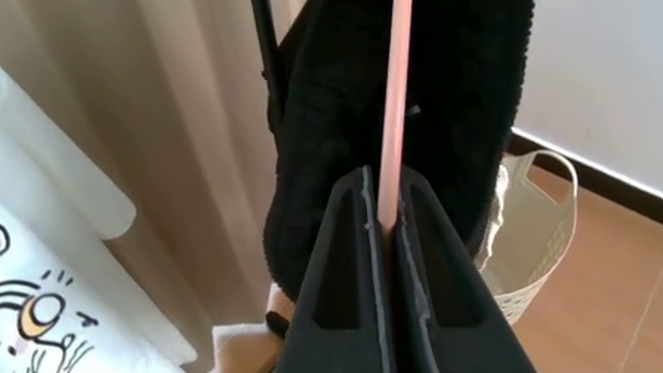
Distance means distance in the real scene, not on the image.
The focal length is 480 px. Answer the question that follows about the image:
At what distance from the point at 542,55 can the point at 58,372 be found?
1316mm

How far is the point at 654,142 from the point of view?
1.272 metres

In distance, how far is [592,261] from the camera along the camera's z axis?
1.353m

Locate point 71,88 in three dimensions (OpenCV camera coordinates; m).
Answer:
(-0.336, -0.128, 0.633)

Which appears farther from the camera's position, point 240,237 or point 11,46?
point 240,237

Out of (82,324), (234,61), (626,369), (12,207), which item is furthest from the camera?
(626,369)

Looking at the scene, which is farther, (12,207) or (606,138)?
(606,138)

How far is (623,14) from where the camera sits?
1.132 m

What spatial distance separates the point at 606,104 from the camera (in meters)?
1.295

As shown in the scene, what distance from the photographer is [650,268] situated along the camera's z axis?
1.327m

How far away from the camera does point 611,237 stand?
1402 millimetres

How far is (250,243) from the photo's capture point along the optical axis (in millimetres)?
1033

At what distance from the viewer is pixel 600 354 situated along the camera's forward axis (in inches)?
46.24

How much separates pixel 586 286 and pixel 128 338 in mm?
1193

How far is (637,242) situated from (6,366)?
1.533 meters

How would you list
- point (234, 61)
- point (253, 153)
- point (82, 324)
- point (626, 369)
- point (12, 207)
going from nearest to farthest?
point (12, 207) → point (82, 324) → point (234, 61) → point (253, 153) → point (626, 369)

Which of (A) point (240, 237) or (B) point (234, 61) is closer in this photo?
(B) point (234, 61)

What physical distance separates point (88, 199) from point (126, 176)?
23.1 cm

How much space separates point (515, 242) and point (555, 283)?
0.191 metres

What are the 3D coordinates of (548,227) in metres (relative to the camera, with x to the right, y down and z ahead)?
(0.531, 0.098, 1.153)

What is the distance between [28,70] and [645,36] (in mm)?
1259

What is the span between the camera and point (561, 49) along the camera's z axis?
1.279m

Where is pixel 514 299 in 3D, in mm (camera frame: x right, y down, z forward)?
(375, 231, 961)
